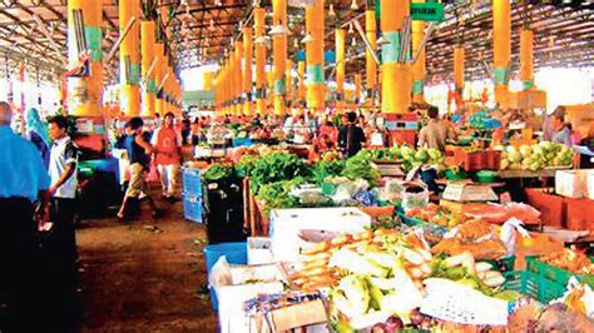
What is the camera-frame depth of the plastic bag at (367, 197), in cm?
567.6
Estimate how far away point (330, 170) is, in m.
7.180
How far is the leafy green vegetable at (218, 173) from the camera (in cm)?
842.2
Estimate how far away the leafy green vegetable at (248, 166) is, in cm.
826.6
